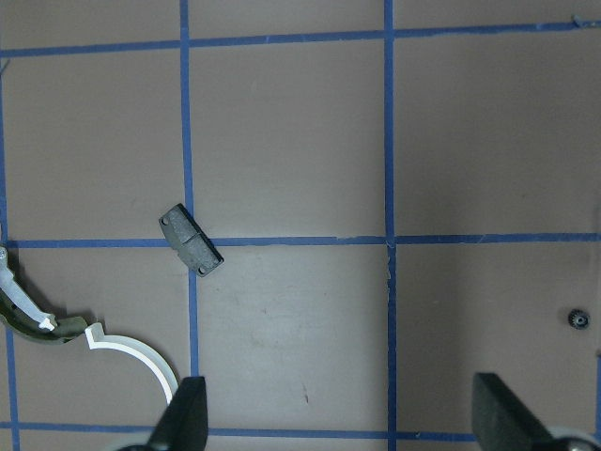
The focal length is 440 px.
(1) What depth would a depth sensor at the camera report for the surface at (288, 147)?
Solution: 0.513 m
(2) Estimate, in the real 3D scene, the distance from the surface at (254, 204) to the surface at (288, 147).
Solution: 0.079 m
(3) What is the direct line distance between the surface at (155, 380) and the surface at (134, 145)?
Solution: 0.290 m
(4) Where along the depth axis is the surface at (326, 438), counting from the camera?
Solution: 0.530 m
